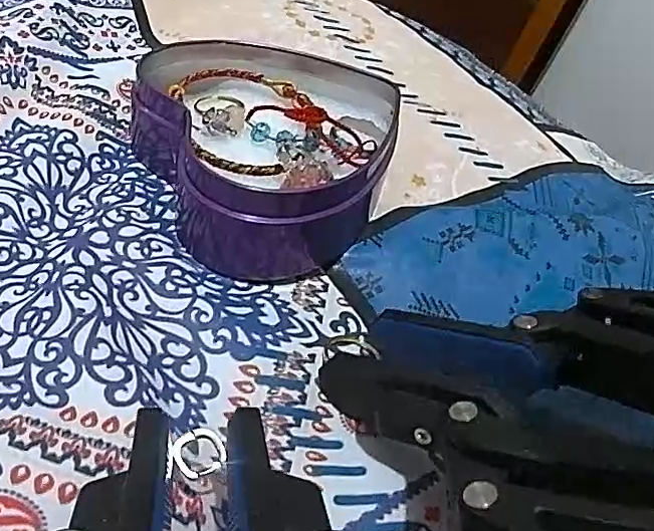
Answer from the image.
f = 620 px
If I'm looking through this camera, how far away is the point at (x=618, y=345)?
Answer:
6.1 inches
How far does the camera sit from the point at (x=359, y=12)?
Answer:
14.1 inches
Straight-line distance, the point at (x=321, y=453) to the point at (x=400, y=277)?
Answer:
2.9 inches
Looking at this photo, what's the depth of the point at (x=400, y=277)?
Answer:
8.3 inches
